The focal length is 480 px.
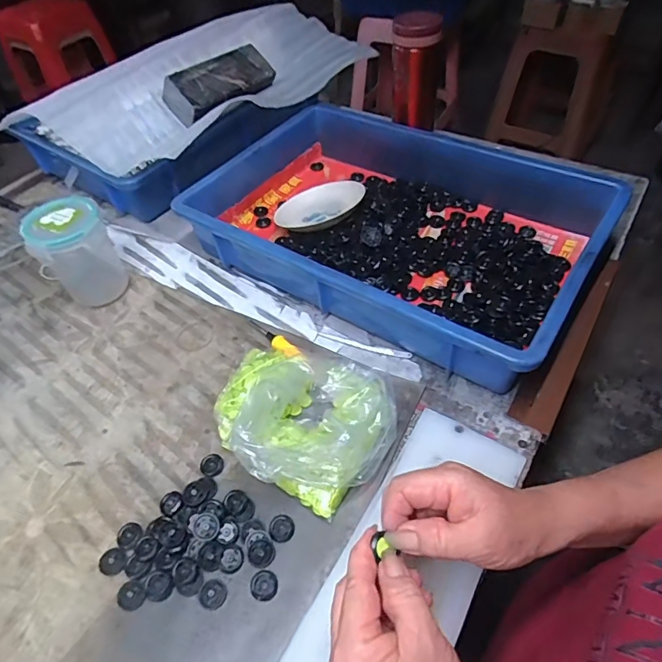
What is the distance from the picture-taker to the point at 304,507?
0.387 meters

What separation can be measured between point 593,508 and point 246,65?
0.663 meters

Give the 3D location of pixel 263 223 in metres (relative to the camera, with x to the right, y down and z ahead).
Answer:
(-0.089, -0.140, 0.620)

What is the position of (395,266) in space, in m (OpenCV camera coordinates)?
(0.073, -0.073, 0.536)

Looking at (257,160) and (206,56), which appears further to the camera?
(206,56)

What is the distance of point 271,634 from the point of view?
33.3 centimetres

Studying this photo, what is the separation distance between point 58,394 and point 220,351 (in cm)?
16.4

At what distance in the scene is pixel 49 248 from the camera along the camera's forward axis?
46.4 cm

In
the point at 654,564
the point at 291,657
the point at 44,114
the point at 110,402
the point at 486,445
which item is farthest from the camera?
the point at 44,114

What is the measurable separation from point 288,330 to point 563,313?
26.5cm

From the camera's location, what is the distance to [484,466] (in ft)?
1.289

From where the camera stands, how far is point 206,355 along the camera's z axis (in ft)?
1.629

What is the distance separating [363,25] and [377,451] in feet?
4.773

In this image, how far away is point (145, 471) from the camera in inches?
16.50

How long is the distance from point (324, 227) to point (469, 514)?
1.243ft

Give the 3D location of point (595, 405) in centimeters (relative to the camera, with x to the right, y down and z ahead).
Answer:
(60.7, 17.2, 109.1)

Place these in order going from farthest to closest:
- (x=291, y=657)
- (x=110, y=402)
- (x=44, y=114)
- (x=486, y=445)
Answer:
1. (x=44, y=114)
2. (x=110, y=402)
3. (x=486, y=445)
4. (x=291, y=657)

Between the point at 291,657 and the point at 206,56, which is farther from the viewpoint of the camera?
the point at 206,56

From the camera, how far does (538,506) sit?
296 millimetres

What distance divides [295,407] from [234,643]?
0.618 feet

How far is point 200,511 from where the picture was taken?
1.255ft

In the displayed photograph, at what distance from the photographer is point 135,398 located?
0.468m

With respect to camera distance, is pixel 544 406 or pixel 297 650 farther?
pixel 544 406
